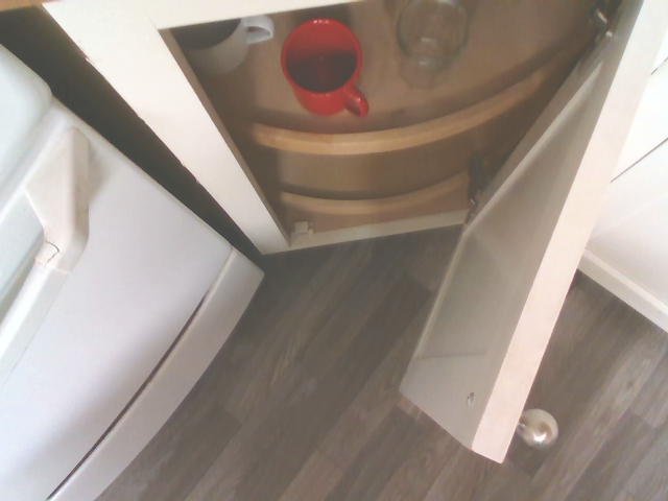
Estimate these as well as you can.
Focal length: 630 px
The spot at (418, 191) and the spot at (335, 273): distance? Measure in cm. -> 23.4
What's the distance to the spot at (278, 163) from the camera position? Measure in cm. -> 104.6
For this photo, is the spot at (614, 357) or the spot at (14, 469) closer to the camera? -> spot at (14, 469)
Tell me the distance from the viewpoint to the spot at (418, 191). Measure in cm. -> 101.2
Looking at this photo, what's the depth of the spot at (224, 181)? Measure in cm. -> 67.1
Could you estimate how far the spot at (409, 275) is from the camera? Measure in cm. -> 114.2
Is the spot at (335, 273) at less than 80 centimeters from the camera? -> no
